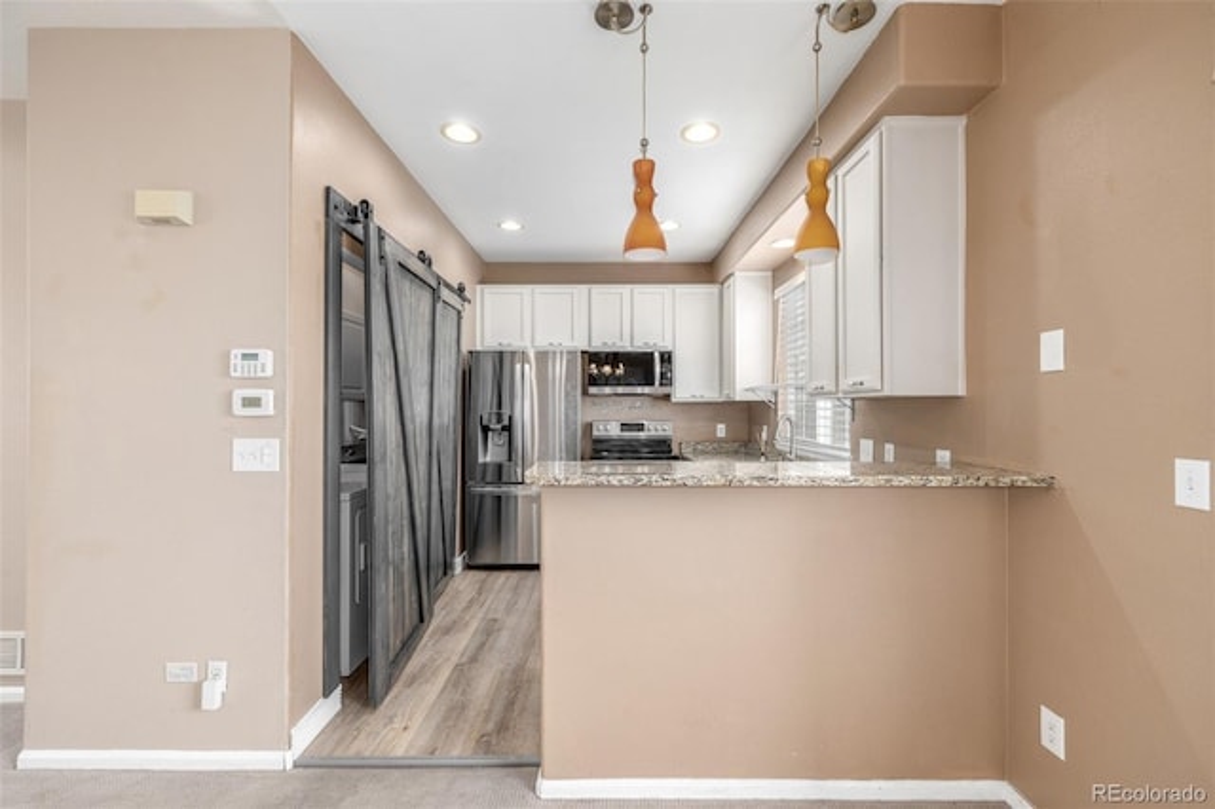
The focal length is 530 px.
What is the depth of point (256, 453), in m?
1.908
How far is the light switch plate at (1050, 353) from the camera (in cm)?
156.2
